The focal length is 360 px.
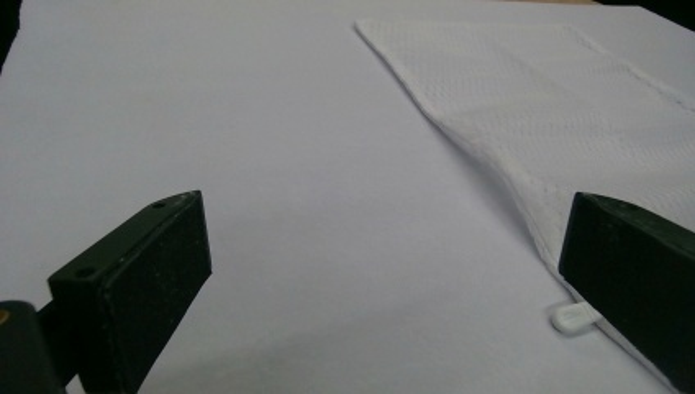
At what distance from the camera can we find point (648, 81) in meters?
0.36

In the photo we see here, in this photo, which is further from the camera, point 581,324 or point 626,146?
point 626,146

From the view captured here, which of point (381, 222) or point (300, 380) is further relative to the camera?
point (381, 222)

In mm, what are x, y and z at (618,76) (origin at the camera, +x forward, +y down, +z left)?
(363, -125, -279)

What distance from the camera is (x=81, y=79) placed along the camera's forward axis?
9.42 inches

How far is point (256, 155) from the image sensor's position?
212mm

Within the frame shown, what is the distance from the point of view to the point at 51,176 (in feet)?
0.60

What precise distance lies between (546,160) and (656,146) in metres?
0.11

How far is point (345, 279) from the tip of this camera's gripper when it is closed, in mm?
61

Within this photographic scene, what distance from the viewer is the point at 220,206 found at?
0.606 ft

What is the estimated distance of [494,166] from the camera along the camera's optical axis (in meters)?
0.23

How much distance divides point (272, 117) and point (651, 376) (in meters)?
0.24

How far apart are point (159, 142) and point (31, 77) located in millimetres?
110

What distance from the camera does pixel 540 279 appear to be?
180 millimetres

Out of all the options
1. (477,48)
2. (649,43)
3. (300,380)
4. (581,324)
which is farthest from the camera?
(649,43)

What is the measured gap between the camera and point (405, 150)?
0.768ft

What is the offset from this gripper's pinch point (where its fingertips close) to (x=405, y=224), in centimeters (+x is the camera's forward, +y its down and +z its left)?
(7.9, 0.7, -2.2)

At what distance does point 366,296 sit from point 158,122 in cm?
16.7

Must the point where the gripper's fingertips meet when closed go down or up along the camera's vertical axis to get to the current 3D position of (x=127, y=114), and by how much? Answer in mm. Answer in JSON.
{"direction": "up", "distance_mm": 60}

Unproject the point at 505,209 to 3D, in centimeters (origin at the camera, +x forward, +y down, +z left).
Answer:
(21.1, 0.7, -9.4)

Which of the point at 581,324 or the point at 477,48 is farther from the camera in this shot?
the point at 477,48

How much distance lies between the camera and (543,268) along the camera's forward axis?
7.27 inches

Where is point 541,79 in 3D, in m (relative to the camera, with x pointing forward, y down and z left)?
(0.332, -0.110, -0.182)

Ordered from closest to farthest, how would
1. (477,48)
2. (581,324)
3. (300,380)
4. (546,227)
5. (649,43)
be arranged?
(300,380) → (581,324) → (546,227) → (477,48) → (649,43)

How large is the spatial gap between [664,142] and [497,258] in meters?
0.22

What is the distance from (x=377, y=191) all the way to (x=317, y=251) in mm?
55

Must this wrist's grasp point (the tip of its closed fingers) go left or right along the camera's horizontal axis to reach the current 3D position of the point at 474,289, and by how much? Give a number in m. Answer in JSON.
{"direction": "right", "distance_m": 0.051}
